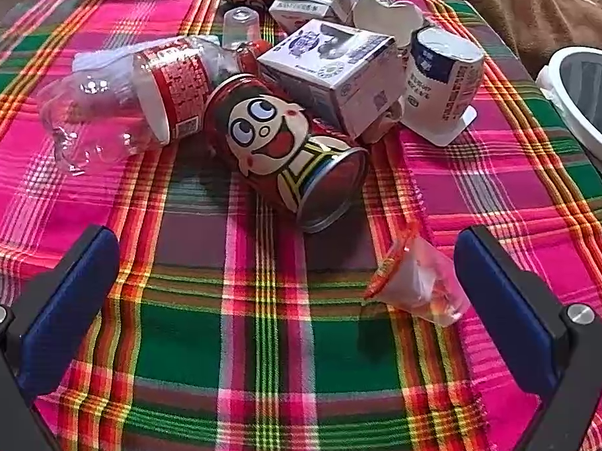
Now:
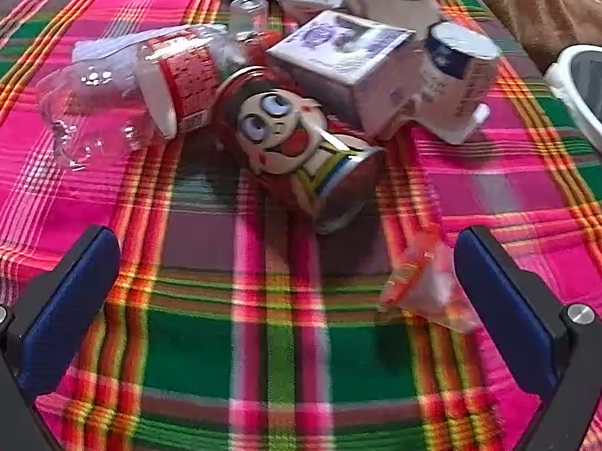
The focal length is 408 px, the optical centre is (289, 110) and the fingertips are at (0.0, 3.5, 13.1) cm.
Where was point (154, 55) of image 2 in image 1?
[148, 65]
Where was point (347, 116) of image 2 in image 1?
[331, 119]
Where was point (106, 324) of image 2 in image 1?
[102, 317]
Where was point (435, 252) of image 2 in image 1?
[412, 247]
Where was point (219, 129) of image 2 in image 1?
[210, 134]
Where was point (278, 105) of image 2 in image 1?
[264, 109]
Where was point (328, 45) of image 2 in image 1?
[313, 53]
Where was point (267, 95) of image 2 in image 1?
[254, 100]
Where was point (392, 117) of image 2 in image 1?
[377, 120]
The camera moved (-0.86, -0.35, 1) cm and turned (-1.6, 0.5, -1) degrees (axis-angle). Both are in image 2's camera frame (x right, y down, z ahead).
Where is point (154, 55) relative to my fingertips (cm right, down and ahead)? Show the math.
In image 1: (148, 65)
Lens distortion: small
Without the rotation = (148, 65) rotated by (1.6, -0.5, 1) degrees = (144, 51)
Parallax in x = 144 - 154 = -10 px
Pixels from centre = 144 - 289 = -145 px
Depth = (focal length × move right - pixels from centre × move ahead) / parallax = (408 × (-0.86) - (-145) × 1) / (-10) = (-350.88 - (-145)) / (-10) = -205.88 / (-10) = 20.6 cm
Right of the camera ≈ -7.1 cm
Down from the camera ≈ -2.9 cm
Offset = (right, down, depth) - fingertips = (-7.1, -2.9, 20.6) - (0.0, 3.5, 13.1) = (-7.1, -6.4, 7.5) cm
Between the fingers? no
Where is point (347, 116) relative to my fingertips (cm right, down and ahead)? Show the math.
In image 1: (331, 119)
Lens distortion: small
Without the rotation = (331, 119) rotated by (1.6, -0.5, 1) degrees = (327, 108)
Parallax in x = 327 - 347 = -20 px
Pixels from centre = 327 - 289 = 38 px
Depth = (focal length × move right - pixels from centre × move ahead) / parallax = (408 × (-0.86) - 38 × 1) / (-20) = (-350.88 - 38) / (-20) = -388.88 / (-20) = 19.4 cm
Right of the camera = (x - centre x) × depth / focal length = (347 - 289) × 19.4 / 408 = 2.8 cm
Down from the camera = (y - centre y) × depth / focal length = (116 - 110) × 19.4 / 408 = 0.3 cm
Offset = (right, down, depth) - fingertips = (2.8, 0.3, 19.4) - (0.0, 3.5, 13.1) = (2.8, -3.2, 6.3) cm
Between the fingers? no
